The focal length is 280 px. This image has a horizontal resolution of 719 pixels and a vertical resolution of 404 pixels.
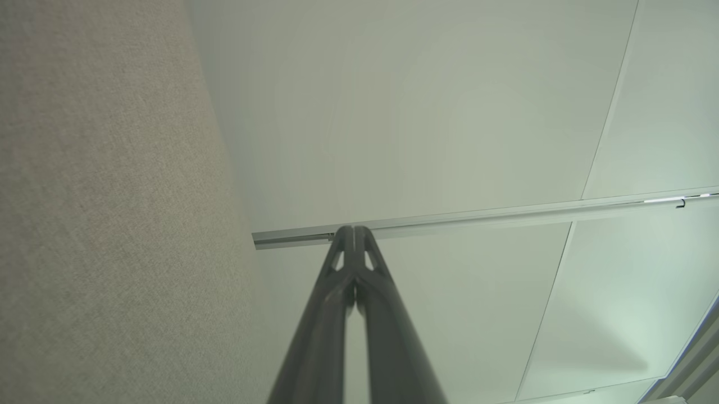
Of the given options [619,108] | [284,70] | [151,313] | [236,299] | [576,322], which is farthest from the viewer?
[576,322]

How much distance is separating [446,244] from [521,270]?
330 millimetres

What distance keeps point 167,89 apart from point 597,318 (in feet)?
5.24

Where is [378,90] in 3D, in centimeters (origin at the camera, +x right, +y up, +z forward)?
(4.6, 30.4, 66.9)

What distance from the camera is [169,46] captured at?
276 mm

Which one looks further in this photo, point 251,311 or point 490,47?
point 490,47

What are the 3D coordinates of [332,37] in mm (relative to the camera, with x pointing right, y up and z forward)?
(-62, 399, 610)

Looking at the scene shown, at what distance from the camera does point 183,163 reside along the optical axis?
274 mm

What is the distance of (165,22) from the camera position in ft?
0.90

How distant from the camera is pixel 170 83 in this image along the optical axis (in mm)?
268

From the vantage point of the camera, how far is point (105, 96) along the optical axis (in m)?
0.18

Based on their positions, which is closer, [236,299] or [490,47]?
[236,299]

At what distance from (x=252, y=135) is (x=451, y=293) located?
0.83m

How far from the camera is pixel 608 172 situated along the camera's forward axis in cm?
83.8

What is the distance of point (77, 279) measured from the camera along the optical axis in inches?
5.81

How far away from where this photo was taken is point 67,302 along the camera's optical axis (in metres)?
0.14

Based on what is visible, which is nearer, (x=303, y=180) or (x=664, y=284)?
(x=303, y=180)

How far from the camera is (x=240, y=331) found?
0.35 m

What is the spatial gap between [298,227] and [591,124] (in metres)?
0.90

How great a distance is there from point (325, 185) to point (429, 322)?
2.208 feet

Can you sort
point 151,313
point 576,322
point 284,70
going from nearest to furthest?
point 151,313, point 284,70, point 576,322

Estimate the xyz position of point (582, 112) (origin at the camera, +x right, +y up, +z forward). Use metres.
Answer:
(0.622, 0.284, 0.740)

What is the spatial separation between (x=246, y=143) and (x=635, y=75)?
1.07 metres
